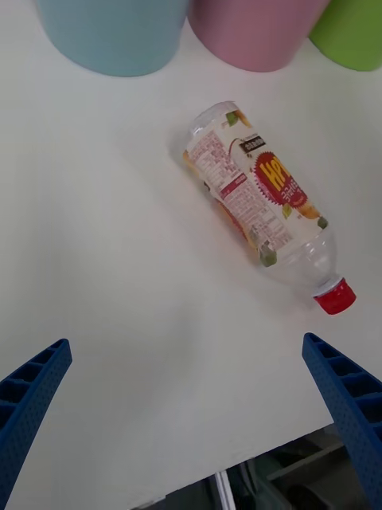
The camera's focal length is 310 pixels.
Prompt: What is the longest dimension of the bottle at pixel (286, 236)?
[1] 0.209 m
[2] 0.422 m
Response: 1

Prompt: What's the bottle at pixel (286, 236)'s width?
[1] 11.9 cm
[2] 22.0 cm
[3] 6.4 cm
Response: 3

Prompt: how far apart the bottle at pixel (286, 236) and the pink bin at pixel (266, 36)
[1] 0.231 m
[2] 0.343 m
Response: 1

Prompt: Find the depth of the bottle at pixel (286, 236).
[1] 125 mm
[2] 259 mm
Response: 2

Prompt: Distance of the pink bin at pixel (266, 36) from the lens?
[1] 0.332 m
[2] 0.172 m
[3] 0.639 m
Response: 1

